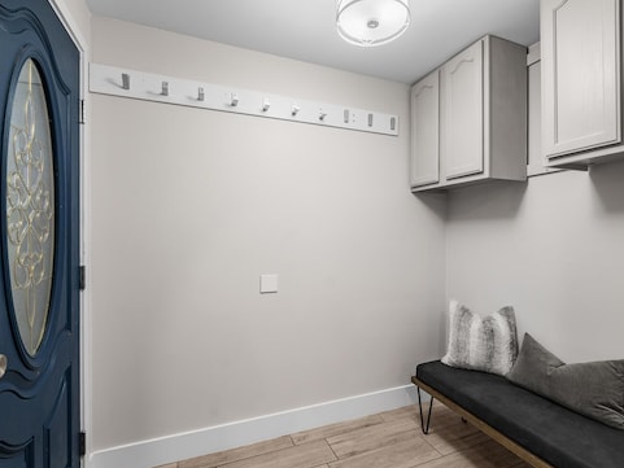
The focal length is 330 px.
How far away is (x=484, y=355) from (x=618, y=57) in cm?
172

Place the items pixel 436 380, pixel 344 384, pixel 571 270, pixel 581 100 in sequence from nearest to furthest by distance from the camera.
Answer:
pixel 581 100 → pixel 571 270 → pixel 436 380 → pixel 344 384

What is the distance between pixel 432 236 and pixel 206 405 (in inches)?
80.8

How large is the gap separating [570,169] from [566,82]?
462 millimetres

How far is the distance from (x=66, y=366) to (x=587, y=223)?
2.73 m

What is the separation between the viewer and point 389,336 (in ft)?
8.40

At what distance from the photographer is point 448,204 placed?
270cm

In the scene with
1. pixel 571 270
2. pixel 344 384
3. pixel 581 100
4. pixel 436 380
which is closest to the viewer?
pixel 581 100

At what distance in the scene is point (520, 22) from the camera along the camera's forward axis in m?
1.76

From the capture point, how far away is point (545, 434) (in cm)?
139

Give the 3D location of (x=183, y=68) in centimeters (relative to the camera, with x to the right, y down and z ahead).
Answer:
(-77, -102, 210)

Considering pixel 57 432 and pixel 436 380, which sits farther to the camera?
pixel 436 380

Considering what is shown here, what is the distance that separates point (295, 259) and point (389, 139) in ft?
4.00

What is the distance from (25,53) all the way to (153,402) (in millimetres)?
1801

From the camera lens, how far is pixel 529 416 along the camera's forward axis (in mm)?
1529

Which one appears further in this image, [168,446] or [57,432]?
[168,446]

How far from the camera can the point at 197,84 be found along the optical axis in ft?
6.90

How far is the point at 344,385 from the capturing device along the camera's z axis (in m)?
2.44

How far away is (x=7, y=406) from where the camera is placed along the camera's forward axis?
43.2 inches

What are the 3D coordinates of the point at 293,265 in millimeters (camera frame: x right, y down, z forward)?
(-110, 218, 2316)

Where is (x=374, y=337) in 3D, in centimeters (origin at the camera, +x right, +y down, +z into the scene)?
(50, 81, 252)

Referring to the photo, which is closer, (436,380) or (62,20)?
(62,20)

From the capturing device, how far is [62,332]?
158cm
